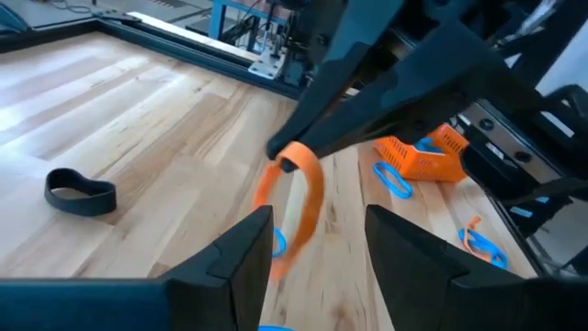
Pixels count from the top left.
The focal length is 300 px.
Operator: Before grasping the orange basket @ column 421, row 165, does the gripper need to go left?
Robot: no
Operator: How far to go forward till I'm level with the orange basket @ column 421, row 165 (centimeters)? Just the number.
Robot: 30.3
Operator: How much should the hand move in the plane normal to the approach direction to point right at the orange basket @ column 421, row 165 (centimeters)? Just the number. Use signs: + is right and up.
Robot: 16.7, -8.6
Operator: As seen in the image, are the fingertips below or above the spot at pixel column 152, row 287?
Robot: above
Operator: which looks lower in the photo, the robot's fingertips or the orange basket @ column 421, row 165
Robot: the robot's fingertips
